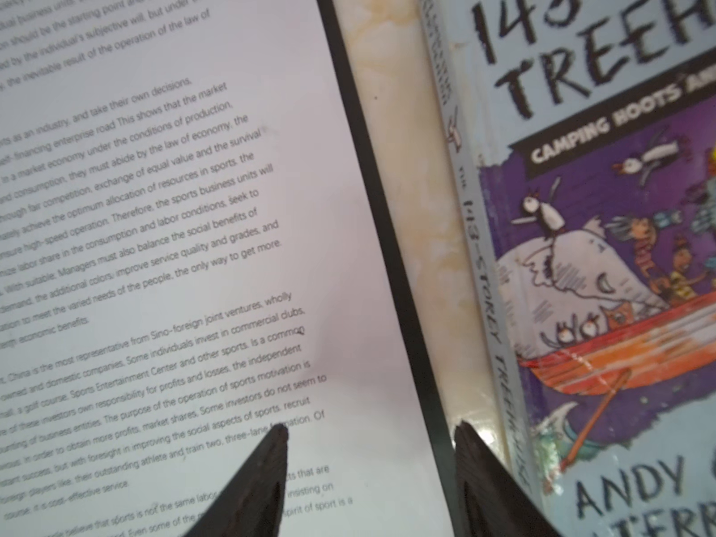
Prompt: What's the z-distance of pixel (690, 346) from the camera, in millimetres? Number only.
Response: 85

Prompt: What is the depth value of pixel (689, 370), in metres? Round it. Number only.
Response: 0.09

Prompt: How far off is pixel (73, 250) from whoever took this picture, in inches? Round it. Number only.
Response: 5

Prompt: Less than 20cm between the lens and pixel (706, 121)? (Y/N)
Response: Y.

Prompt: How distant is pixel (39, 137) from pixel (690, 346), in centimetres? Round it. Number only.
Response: 23

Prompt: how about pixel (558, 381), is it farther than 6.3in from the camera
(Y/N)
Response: N.

